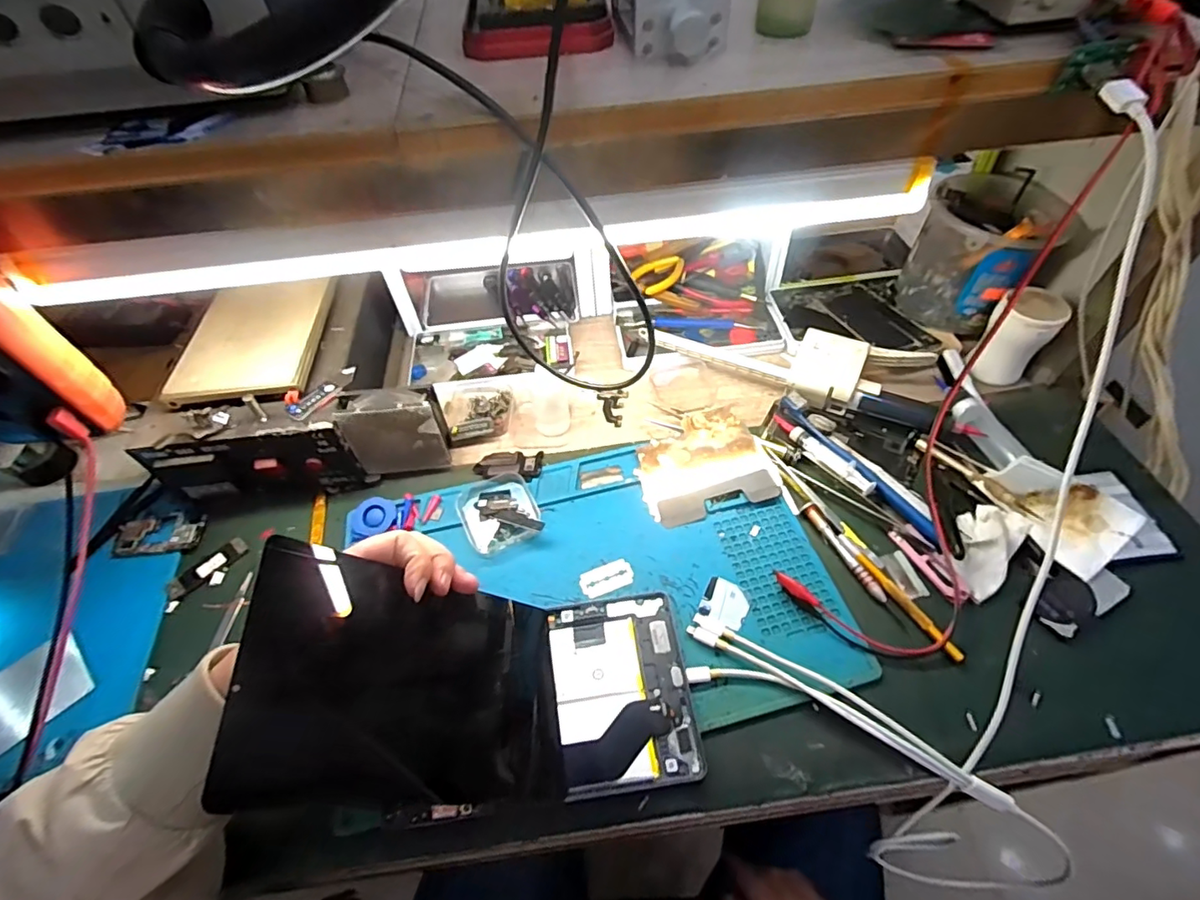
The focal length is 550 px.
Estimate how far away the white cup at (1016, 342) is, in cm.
52.6
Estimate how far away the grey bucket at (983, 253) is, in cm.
56.2
